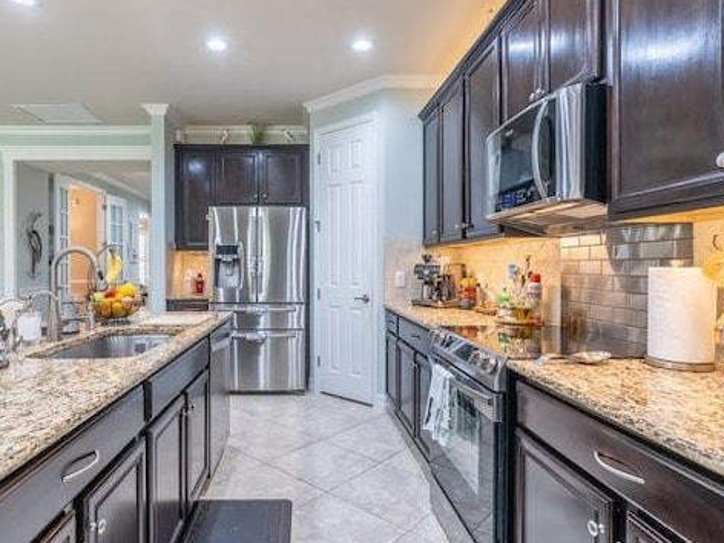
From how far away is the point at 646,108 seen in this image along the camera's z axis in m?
1.50

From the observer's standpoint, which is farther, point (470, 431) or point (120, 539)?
point (470, 431)

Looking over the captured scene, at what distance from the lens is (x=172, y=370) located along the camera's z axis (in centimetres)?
177

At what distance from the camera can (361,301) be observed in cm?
422

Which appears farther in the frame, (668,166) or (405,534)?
(405,534)

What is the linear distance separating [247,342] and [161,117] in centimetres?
234

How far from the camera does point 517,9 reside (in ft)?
7.66

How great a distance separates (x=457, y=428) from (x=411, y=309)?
1.46 metres

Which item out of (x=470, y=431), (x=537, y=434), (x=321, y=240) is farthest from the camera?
(x=321, y=240)

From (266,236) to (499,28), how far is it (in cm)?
274

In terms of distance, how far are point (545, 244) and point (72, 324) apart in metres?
2.46

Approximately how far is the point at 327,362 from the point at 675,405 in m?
3.58

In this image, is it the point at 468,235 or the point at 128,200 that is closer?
the point at 468,235

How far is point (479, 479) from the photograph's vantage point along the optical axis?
1.85 metres

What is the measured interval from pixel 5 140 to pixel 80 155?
33.4 inches

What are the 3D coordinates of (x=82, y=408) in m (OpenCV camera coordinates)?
(-0.60, 0.30, 1.00)

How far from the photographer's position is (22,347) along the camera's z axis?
5.52 ft

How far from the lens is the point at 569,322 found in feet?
8.01

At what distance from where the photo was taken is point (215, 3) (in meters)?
2.84

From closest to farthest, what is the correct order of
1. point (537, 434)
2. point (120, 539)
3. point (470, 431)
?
point (120, 539), point (537, 434), point (470, 431)

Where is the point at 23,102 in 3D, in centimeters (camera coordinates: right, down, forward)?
(-323, -162, 439)

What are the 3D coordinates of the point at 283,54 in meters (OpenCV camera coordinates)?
(-0.59, -1.60, 3.56)

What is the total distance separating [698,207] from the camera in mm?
1341
